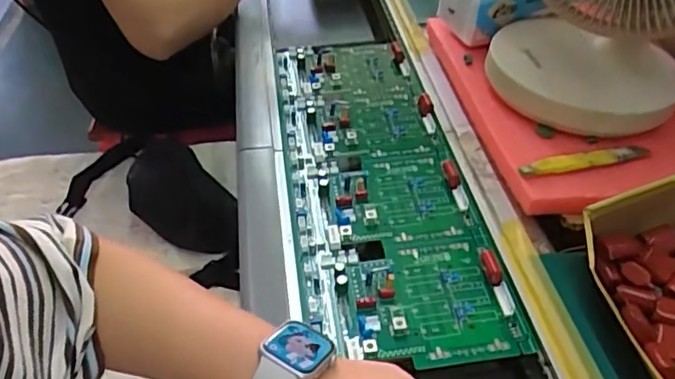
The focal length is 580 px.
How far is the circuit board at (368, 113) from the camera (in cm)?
69.4
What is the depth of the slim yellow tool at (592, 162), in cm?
54.1
